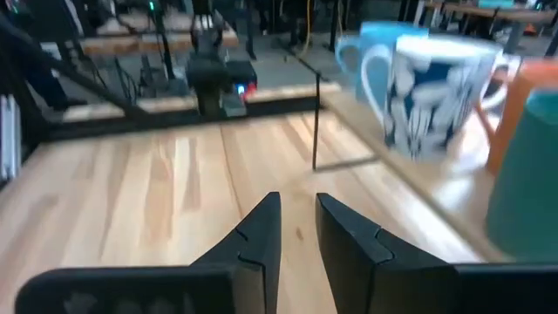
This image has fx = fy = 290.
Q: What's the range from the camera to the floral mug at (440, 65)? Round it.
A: 0.25 m
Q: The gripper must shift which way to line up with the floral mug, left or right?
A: Right
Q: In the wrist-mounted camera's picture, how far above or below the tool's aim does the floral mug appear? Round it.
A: Up: 0.04 m
